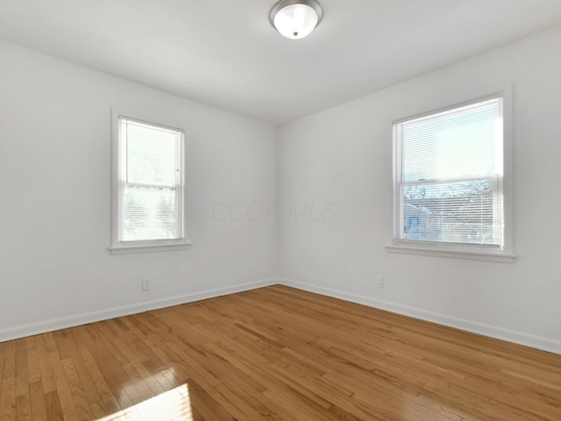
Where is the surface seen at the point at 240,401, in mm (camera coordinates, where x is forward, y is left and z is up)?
(1774, 254, -1193)

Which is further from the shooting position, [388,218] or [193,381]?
[388,218]

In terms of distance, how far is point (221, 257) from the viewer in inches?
167

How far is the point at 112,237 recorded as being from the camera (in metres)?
3.19

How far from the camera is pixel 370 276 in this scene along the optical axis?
3755mm

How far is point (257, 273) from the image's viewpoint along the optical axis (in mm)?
4714

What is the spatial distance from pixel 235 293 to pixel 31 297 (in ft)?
7.87

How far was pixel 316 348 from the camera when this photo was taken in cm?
251

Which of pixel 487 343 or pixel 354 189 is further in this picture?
pixel 354 189

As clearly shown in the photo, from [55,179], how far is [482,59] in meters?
4.45

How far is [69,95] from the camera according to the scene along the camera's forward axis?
9.60 feet

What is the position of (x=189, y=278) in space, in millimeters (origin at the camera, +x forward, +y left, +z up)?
(3864, 1242, -930)

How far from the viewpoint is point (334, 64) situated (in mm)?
3044

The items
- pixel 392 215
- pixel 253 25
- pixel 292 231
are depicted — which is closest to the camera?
pixel 253 25

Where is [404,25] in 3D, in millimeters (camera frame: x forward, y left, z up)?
(2434, -1043, 1560)

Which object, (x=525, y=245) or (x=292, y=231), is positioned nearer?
(x=525, y=245)

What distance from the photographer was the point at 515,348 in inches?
101

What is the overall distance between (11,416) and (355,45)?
12.2ft

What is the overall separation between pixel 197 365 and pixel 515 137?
3.41m

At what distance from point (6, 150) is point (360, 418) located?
11.8 feet

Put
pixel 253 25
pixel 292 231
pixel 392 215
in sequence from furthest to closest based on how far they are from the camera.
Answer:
pixel 292 231 → pixel 392 215 → pixel 253 25

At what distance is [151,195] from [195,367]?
7.14 ft

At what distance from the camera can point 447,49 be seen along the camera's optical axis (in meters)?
2.81
